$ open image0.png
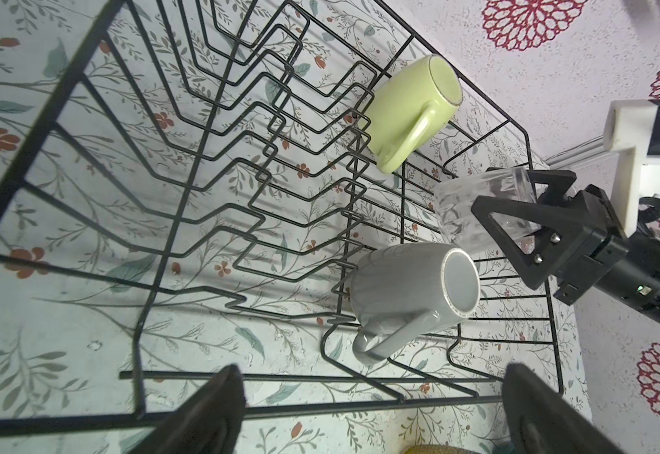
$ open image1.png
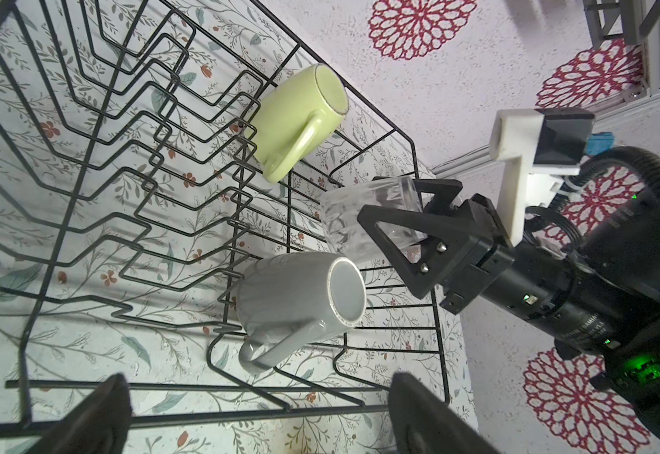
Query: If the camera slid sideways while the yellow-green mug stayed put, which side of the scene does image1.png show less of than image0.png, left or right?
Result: left
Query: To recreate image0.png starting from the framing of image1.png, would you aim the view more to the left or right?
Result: left
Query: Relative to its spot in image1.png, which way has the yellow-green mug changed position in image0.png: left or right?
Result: right
